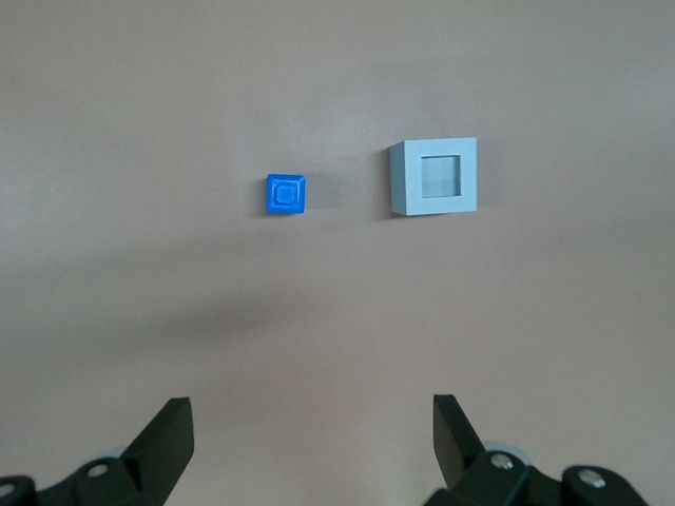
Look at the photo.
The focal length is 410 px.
[request] am i right that the point at (176, 115) is further from camera than the point at (373, 359)
Return a boolean.
[reply] False
[request] am i right that the point at (47, 328) is further from camera than the point at (352, 469)
Return a boolean.
[reply] False
[request] Please tell me the depth of the point at (333, 466) as seen from the camera. Tell me briefly.
[reply] 24.6in.
[request] Could you estimate how far the point at (146, 394) is from the camera? Tell me briefly.
[reply] Roughly 22.6in from the viewpoint.
